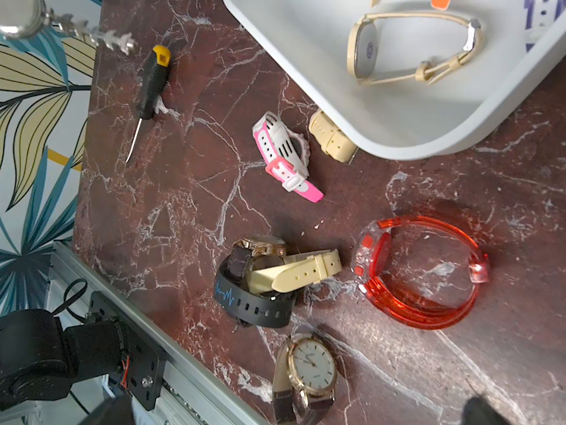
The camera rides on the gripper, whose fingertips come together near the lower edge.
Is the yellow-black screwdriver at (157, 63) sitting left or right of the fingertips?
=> Left
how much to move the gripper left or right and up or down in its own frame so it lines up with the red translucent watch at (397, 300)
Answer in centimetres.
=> Right: 7.0 centimetres, down: 7.1 centimetres
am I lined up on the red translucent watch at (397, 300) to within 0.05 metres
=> No
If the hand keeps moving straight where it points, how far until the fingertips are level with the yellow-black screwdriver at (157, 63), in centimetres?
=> Approximately 39.0 centimetres
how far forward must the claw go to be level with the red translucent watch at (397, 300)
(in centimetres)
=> Approximately 12.9 centimetres
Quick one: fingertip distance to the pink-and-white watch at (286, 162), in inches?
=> Approximately 7.8 inches
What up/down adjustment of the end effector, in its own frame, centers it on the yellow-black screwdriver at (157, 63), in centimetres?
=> Up: 4.0 centimetres
